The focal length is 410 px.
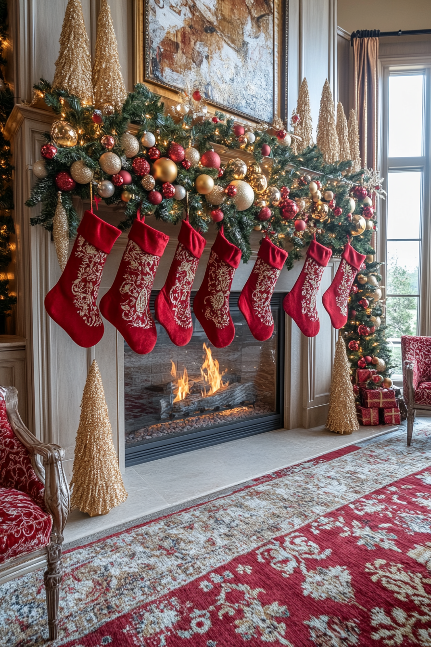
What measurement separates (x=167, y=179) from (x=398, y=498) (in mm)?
2195

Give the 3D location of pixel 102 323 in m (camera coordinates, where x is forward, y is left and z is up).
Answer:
(2.07, 0.57, 0.00)

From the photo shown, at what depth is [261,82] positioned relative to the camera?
314 cm

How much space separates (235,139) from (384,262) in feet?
9.00

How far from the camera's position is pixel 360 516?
2.15 meters

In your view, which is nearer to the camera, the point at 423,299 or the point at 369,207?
the point at 369,207

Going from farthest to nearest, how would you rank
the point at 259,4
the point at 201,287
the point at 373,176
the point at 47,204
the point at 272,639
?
the point at 373,176, the point at 259,4, the point at 201,287, the point at 47,204, the point at 272,639

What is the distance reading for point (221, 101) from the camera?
9.60 feet

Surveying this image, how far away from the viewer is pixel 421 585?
1.63m

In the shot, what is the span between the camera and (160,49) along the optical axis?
2568mm

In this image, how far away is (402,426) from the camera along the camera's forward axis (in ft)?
12.3

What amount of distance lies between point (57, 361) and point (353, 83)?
13.8 feet

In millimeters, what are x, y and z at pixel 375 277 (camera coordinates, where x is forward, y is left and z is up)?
(3771, -1469, 422)

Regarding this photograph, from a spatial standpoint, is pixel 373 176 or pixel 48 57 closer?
pixel 48 57

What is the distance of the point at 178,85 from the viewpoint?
8.77ft

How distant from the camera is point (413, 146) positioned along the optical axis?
4547 mm

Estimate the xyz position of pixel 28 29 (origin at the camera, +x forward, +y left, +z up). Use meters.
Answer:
(2.09, 0.95, 1.49)

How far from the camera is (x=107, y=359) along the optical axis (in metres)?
2.44

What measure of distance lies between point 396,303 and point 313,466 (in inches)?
102

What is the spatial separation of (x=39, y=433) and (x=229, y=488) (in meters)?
1.14

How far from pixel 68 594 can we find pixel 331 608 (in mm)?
1000

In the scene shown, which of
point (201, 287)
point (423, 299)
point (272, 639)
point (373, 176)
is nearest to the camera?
point (272, 639)
